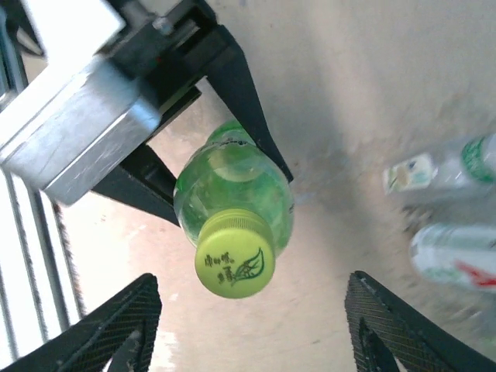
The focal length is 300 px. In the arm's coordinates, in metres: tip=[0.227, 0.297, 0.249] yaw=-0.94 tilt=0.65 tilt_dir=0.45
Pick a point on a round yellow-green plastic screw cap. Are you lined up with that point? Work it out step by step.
Round yellow-green plastic screw cap: at (235, 260)
Spot straight below the gripper: (248, 281)
Error right in the image ≈ -0.005 m
Error up in the image ≈ 0.007 m
Image right, in the arm's axes = (cos(yaw), sin(yaw)) = (cos(-0.94), sin(-0.94)) = (0.590, -0.808)
Image up, in the arm's axes = (-sin(yaw), cos(yaw)) = (0.808, 0.590)
Move = error right × image right + error up × image up = -0.005 × (0.590, -0.808) + 0.007 × (0.808, 0.590) = (0.003, 0.008) m
Target = tip + move = (0.227, 0.297) + (0.003, 0.008) = (0.230, 0.305) m
Distance to move = √(0.003² + 0.008²) = 0.009 m
Lined up (within 0.02 m)? 0.009 < 0.02, so yes
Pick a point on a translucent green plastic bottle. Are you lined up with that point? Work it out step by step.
Translucent green plastic bottle: at (233, 197)
Spot straight below the gripper: (248, 281)
Error right in the image ≈ -0.004 m
Error up in the image ≈ 0.032 m
Image right, in the arm's axes = (cos(yaw), sin(yaw)) = (cos(-0.94), sin(-0.94)) = (0.590, -0.808)
Image up, in the arm's axes = (-sin(yaw), cos(yaw)) = (0.808, 0.590)
Move = error right × image right + error up × image up = -0.004 × (0.590, -0.808) + 0.032 × (0.808, 0.590) = (0.023, 0.022) m
Target = tip + move = (0.227, 0.297) + (0.023, 0.022) = (0.250, 0.319) m
Distance to move = √(0.023² + 0.022²) = 0.032 m
Lined up (within 0.02 m)? 0.032 ≥ 0.02, so no
